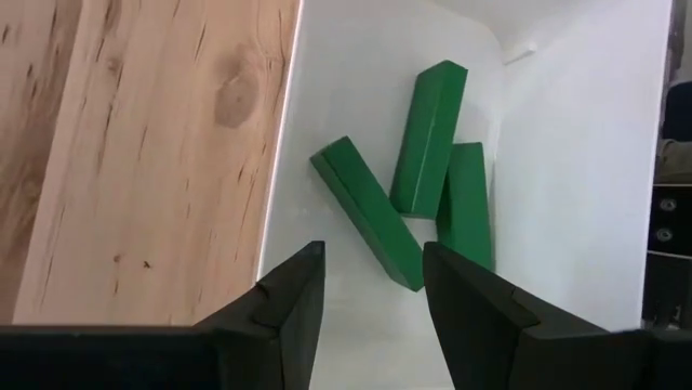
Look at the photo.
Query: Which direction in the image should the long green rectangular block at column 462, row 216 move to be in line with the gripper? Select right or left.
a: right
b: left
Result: b
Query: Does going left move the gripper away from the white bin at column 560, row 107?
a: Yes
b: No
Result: a
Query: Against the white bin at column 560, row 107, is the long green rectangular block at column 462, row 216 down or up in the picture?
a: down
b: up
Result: a
